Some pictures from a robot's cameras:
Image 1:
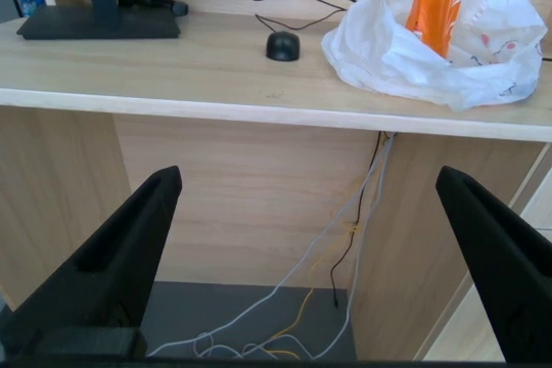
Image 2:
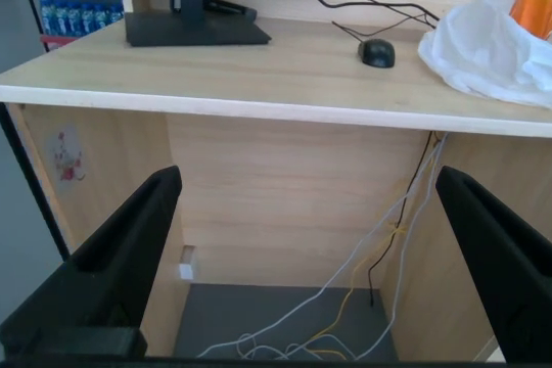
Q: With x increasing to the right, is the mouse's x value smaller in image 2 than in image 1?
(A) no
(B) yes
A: (A)
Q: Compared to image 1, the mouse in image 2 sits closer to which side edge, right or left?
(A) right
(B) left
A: (A)
